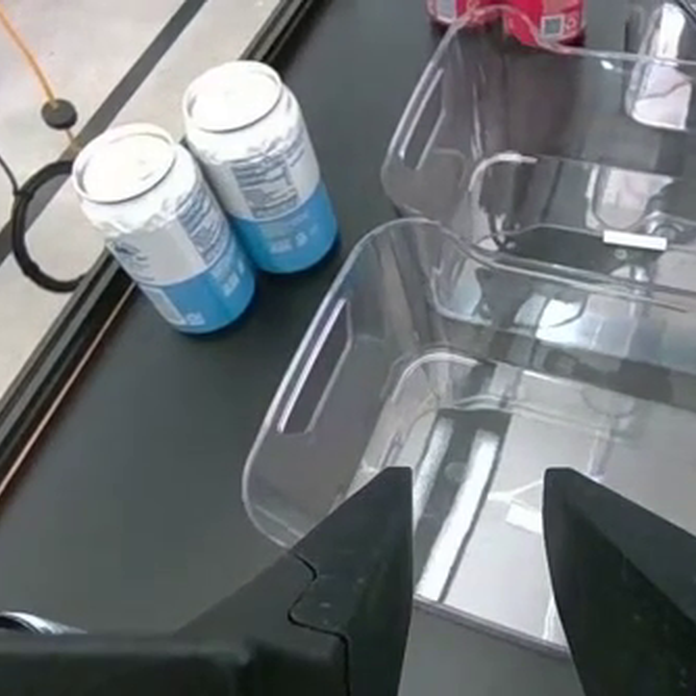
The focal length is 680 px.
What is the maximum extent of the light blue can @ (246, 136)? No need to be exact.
Probably 5 inches.

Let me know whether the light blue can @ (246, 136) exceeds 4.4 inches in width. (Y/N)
N

